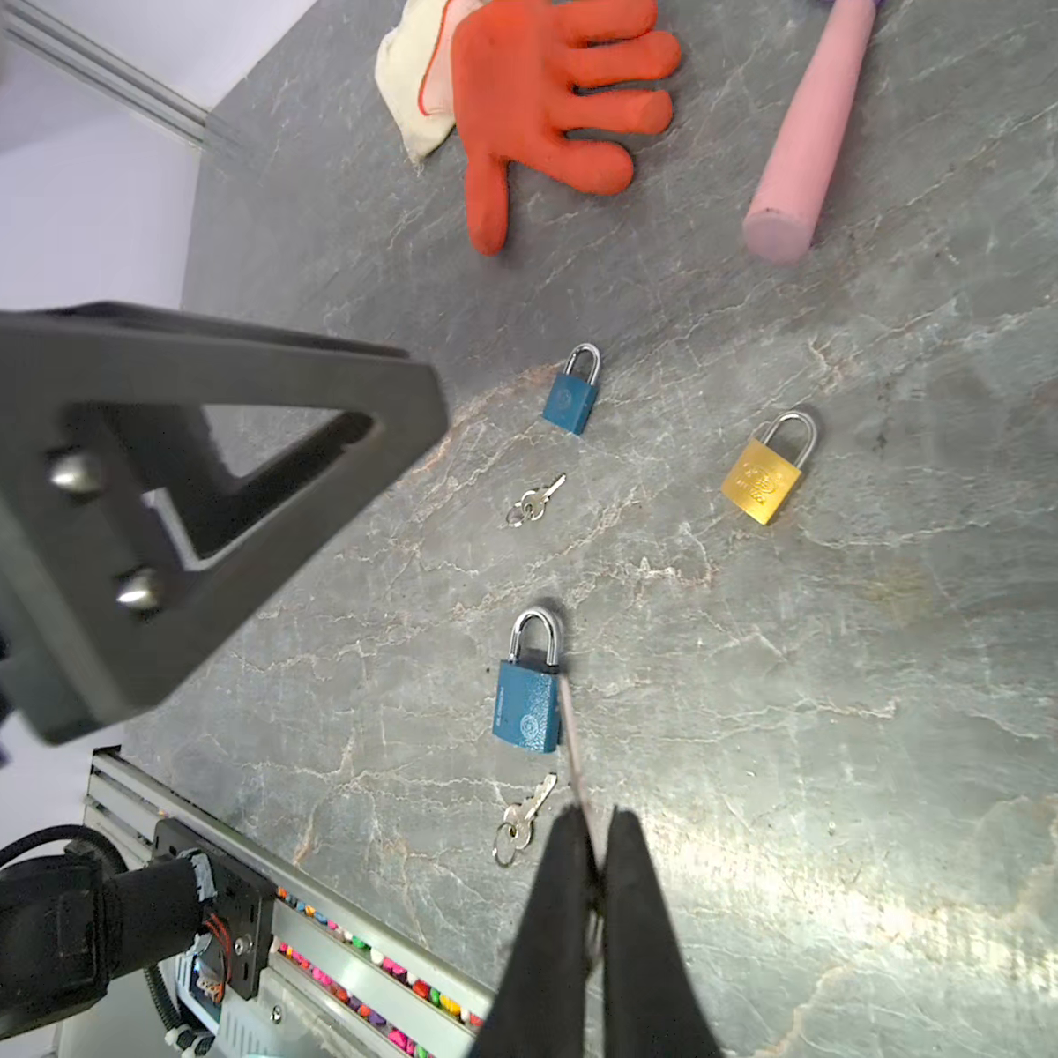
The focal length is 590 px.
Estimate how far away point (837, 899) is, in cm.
20.8
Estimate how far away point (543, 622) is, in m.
0.303
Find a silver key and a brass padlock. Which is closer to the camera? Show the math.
Silver key: pixel (530, 509), depth: about 31.7 cm
Brass padlock: pixel (759, 482), depth: about 23.1 cm
Comparison: 23.1 < 31.7
Closer: brass padlock
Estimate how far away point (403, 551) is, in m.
0.380
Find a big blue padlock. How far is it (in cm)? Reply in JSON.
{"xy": [524, 714], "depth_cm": 28.4}
